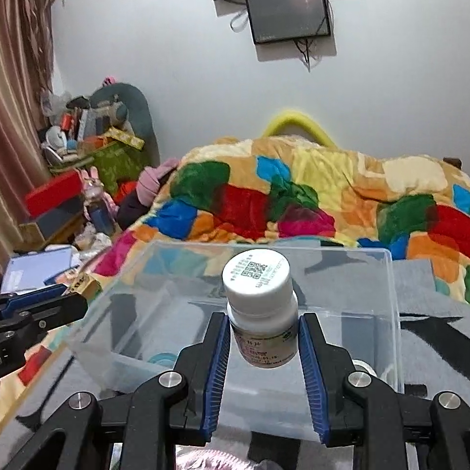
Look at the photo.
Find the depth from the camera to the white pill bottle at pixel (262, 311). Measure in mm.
102 millimetres
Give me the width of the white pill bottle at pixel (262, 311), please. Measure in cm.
2.6 centimetres
